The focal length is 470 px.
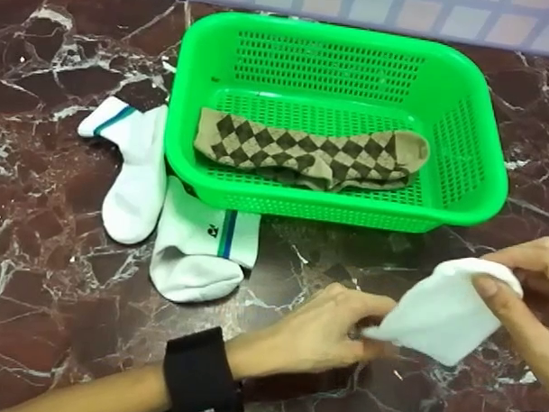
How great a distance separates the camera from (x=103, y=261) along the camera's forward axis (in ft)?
1.687

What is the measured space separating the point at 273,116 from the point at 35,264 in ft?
1.186

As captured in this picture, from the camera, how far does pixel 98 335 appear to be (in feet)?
1.542

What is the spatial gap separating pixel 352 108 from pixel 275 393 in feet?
1.348

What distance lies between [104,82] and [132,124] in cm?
10.5

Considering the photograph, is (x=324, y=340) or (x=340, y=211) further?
(x=340, y=211)

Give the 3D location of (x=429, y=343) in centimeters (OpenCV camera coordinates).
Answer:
(12.8, 11.5, 40.1)

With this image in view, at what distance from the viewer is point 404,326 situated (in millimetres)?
378

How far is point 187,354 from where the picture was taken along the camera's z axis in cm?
37.7

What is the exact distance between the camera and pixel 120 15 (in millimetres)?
717

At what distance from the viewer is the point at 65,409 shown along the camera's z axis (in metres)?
0.351

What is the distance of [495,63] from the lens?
80.7 cm

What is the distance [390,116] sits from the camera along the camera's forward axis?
693 millimetres

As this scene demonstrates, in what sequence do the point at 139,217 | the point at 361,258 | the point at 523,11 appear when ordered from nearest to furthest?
1. the point at 139,217
2. the point at 361,258
3. the point at 523,11

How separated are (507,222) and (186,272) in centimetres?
42.2

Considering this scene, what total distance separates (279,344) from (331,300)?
0.194 feet

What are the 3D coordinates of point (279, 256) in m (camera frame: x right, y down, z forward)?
(0.006, 0.059, 0.557)

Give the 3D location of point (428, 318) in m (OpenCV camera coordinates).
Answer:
(0.117, 0.086, 0.368)

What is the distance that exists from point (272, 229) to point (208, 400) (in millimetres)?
252

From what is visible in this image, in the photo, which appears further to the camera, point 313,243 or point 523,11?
point 523,11

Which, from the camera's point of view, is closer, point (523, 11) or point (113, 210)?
point (113, 210)

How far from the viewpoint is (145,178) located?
0.546 metres

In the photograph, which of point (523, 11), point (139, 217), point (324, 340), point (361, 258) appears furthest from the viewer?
point (523, 11)
